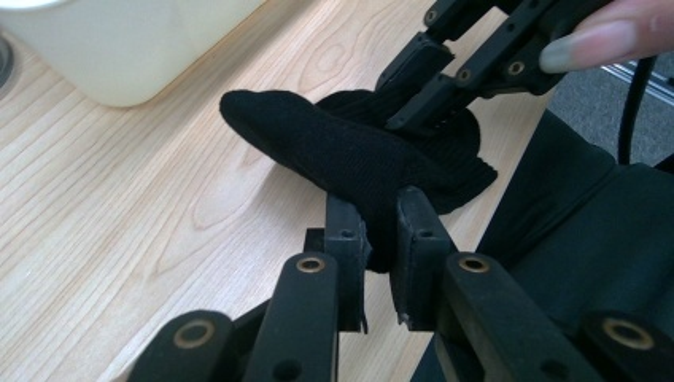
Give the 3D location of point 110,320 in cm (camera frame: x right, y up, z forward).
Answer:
(-10.5, -6.0, 15.9)

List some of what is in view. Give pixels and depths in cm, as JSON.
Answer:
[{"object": "sock", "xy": [342, 150], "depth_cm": 8.8}]

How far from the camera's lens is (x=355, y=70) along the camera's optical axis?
21.7 cm

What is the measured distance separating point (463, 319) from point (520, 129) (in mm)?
186

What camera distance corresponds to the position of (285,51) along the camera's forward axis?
0.218m

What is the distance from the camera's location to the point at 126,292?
0.163m

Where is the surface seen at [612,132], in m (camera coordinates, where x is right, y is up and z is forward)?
(0.736, 0.156, 0.914)

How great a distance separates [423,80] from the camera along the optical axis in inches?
7.27

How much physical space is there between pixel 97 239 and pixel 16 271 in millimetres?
37

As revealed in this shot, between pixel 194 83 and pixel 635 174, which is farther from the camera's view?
pixel 635 174

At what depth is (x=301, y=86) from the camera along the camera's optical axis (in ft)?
0.689

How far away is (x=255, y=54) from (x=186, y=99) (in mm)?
51

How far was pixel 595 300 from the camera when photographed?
22.9 cm

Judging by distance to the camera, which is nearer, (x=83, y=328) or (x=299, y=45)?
(x=83, y=328)

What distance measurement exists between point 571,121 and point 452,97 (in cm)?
96.2

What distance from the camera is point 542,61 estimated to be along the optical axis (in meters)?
0.129

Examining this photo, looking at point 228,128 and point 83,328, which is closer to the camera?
point 83,328

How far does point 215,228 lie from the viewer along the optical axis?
17.7cm
